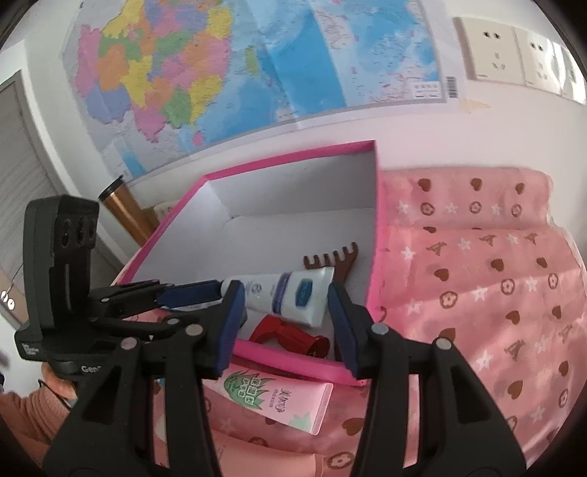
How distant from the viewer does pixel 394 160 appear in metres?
0.279

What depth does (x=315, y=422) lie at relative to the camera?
14.6 centimetres

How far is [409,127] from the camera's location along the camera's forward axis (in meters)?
0.238

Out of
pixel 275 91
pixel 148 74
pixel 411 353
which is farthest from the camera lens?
pixel 148 74

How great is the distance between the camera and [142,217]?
1.618ft

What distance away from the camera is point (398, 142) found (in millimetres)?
259

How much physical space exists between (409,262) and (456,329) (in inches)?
3.97

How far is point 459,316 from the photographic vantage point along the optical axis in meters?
0.160

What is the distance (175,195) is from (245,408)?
0.510 metres

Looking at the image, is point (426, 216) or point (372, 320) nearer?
point (372, 320)

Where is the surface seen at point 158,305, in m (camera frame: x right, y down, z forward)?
(-0.109, 0.064, 0.166)

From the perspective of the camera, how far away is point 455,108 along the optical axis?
189 millimetres

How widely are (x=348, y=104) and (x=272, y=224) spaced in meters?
0.220

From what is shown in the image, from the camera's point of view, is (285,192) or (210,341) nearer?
(210,341)

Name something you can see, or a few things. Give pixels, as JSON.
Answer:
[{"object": "pink cloth", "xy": [477, 294]}]

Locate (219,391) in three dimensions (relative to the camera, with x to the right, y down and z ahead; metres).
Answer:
(-0.066, 0.160, 0.178)

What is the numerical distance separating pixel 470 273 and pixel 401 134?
0.193m

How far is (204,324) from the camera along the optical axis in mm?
83
